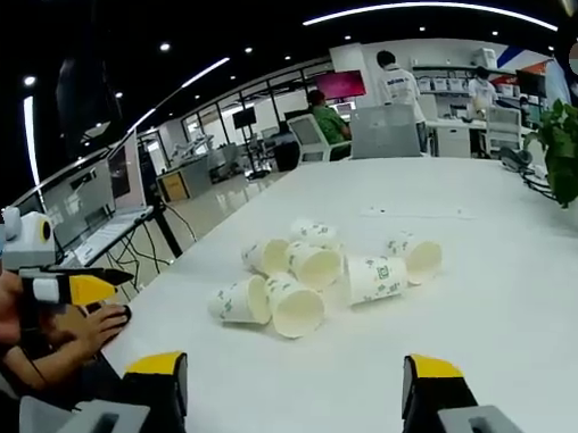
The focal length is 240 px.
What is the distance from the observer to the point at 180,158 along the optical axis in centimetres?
491.9

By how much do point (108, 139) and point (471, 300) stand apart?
657.4 cm

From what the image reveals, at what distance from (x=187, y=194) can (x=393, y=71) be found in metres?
4.31

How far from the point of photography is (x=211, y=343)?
1.031 feet

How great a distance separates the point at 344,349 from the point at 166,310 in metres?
0.36

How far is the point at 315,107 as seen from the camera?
7.413 ft

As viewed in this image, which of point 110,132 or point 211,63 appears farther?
point 110,132

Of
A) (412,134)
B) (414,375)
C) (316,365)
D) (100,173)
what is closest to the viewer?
(414,375)

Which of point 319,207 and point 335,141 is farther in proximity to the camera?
point 335,141

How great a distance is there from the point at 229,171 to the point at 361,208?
5.10m

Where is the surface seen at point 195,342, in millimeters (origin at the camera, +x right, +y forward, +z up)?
(-152, 321, -198)

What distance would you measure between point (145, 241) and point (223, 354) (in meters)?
3.64

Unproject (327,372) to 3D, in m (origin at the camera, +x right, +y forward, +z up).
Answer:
(0.045, 0.234, -0.182)

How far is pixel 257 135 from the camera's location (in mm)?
5187

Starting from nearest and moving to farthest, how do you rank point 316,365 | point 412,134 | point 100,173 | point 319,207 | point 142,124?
point 316,365 → point 319,207 → point 412,134 → point 100,173 → point 142,124

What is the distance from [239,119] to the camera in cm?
415.0

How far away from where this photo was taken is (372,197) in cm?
67.3

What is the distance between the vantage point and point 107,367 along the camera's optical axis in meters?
0.29

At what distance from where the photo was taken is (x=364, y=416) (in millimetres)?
169

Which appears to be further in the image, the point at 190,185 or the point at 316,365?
the point at 190,185

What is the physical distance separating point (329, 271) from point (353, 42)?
521.7cm

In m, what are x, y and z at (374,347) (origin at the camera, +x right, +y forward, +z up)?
(0.106, 0.248, -0.159)

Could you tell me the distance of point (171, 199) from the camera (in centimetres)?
496.0
